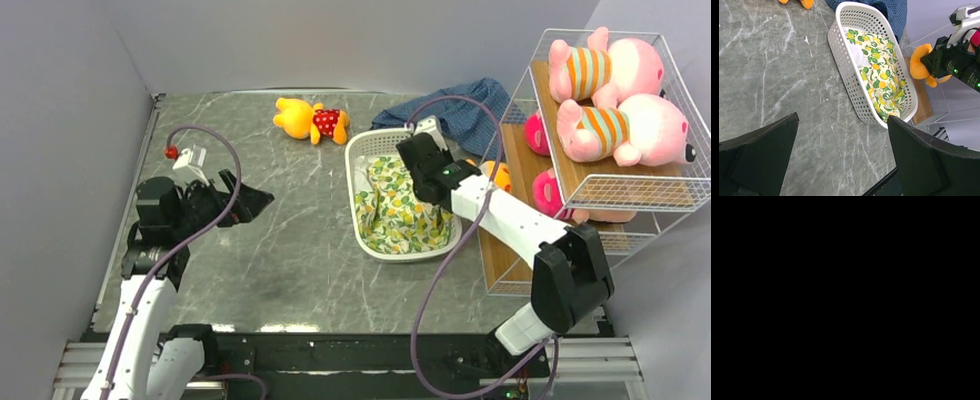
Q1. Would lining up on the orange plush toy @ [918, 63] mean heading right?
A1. yep

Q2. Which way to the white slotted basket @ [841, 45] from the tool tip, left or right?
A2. left

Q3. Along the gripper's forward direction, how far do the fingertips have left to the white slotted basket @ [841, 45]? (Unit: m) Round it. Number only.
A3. 0.27

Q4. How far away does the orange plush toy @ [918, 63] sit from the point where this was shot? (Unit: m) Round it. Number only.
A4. 0.47

